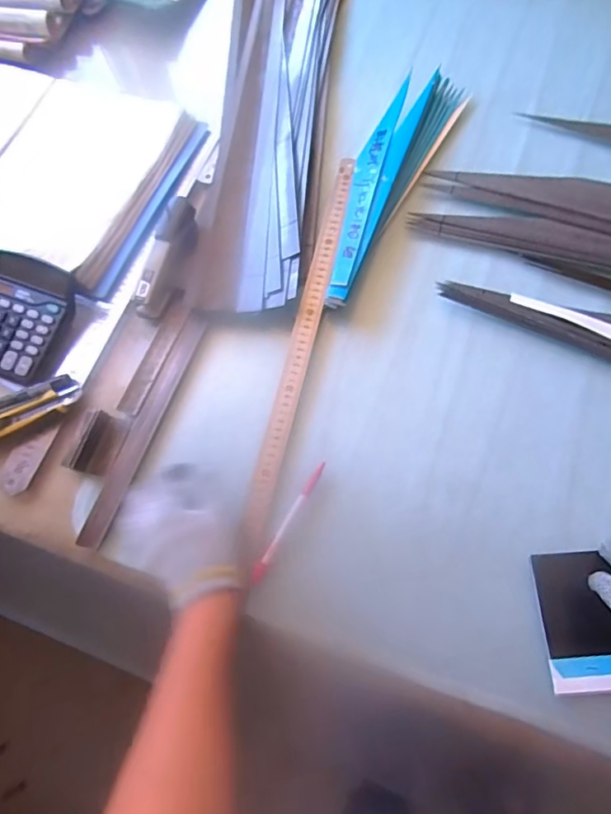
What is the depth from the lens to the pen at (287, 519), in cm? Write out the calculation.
Edges: (324, 462), (251, 582)
Actual span parallel to the image plane ~ 14.6 cm
Span in pixels = sqrt((324 - 251)**2 + (582 - 462)**2) = 140 px
Focal length ~ 510 px
Depth = focal length * actual span / span in pixels = 510 * 14.6 / 140 = 53.2 cm
